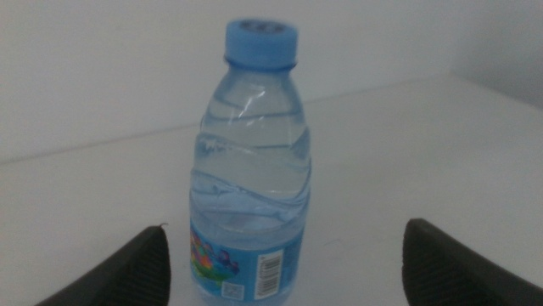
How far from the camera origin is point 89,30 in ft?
1.070

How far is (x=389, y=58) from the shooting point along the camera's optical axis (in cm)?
56.1

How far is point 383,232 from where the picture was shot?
0.991ft

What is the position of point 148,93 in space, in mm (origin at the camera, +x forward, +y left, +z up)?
(381, 122, 59)

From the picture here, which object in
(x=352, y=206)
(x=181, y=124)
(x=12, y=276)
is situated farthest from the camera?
(x=181, y=124)

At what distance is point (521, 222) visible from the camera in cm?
33.5

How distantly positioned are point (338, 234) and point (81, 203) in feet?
0.645

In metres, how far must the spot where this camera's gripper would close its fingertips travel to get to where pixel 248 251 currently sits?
0.068

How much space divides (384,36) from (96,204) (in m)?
0.425

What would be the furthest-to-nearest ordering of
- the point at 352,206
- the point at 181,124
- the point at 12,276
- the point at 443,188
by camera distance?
the point at 181,124 > the point at 443,188 > the point at 352,206 > the point at 12,276

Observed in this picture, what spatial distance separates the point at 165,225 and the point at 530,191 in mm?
349

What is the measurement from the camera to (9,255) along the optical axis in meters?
0.244

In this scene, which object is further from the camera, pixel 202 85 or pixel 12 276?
pixel 202 85

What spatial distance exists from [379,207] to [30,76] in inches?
12.22

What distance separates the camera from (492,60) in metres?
0.715

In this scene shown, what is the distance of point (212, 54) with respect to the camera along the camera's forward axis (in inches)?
15.79

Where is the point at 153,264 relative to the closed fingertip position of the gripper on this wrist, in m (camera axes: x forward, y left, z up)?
(-0.013, 0.037, 0.000)

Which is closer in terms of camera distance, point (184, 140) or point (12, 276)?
point (12, 276)

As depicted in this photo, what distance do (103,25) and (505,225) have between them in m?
0.382

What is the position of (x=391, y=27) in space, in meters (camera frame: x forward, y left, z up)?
(0.531, -0.165, 0.173)

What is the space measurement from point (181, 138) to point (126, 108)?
6.0 cm

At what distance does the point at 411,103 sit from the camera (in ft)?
1.802

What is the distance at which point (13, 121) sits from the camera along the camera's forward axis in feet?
1.069

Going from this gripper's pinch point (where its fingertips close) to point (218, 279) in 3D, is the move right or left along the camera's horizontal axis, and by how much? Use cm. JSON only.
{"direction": "left", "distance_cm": 3.1}

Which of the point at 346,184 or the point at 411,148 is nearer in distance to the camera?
the point at 346,184

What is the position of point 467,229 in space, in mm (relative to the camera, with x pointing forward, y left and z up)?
(318, -162, -62)

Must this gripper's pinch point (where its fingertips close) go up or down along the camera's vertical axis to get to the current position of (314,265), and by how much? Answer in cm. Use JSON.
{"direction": "down", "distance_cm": 4.6}
